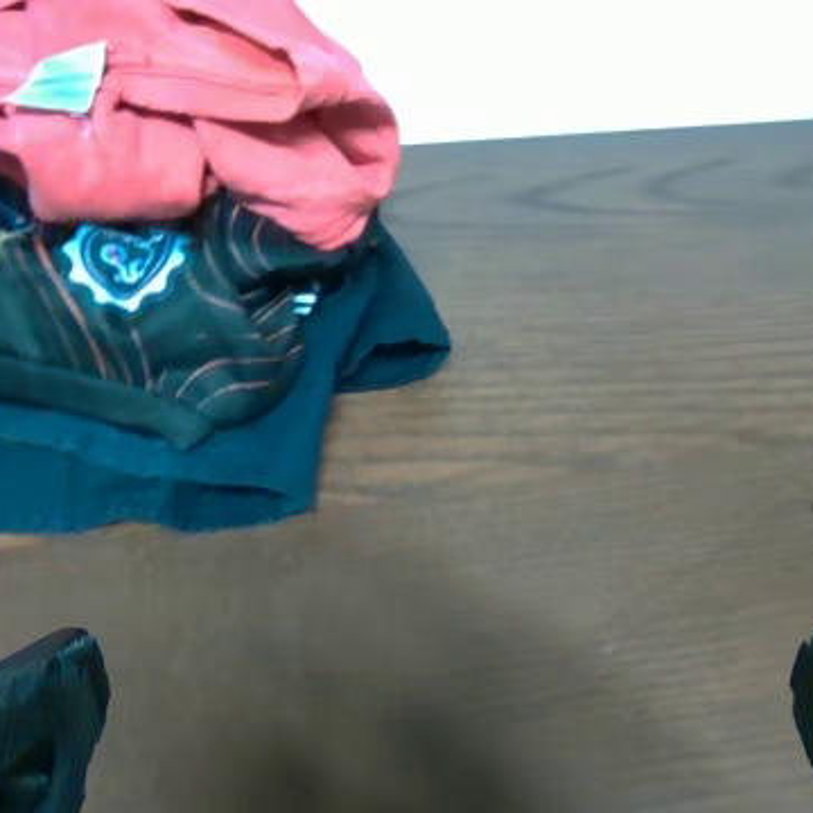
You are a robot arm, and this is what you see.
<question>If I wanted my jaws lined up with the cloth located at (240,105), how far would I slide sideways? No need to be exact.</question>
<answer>Left 9 centimeters</answer>
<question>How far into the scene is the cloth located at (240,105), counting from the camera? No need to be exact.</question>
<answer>Approximately 29 centimeters</answer>
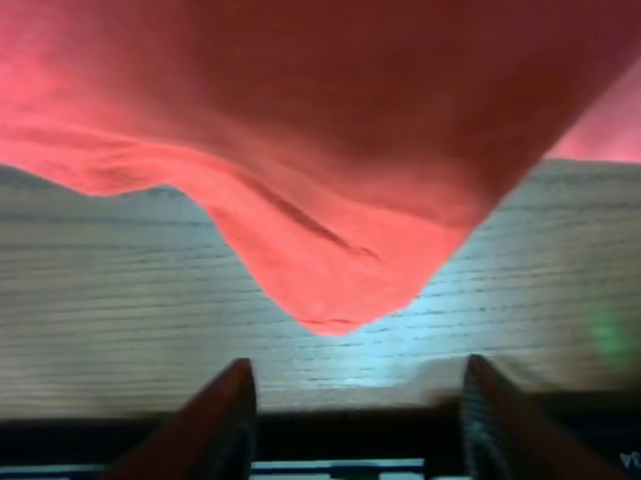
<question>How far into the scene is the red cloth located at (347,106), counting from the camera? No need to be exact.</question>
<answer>Approximately 11 centimeters</answer>
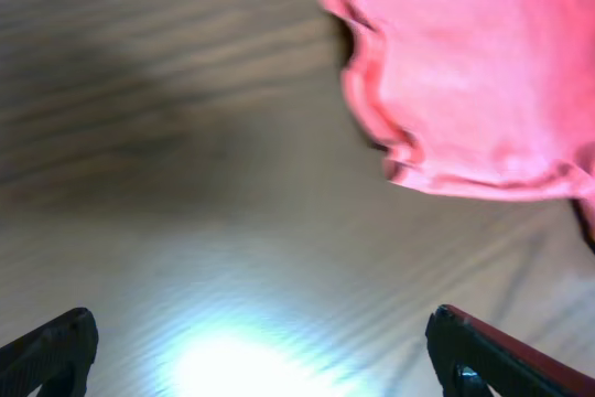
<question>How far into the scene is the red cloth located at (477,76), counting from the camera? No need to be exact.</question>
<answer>Approximately 26 centimeters</answer>
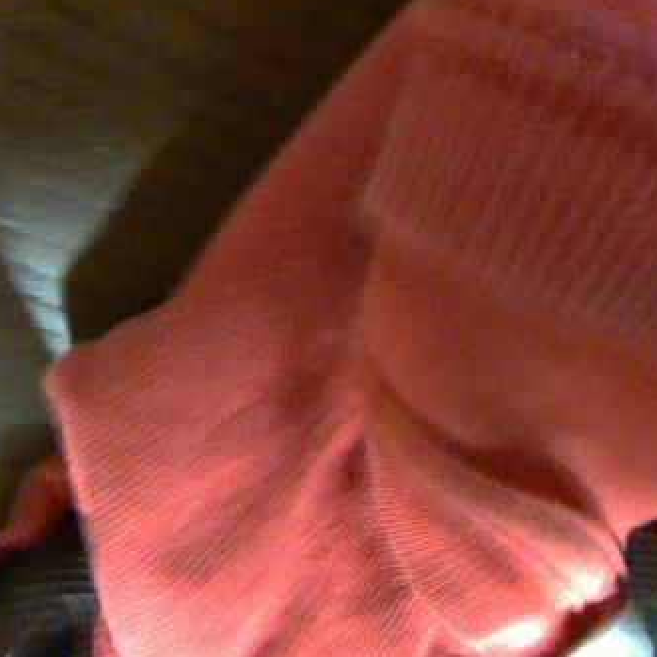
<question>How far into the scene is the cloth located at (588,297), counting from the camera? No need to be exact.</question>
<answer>Approximately 7 centimeters</answer>
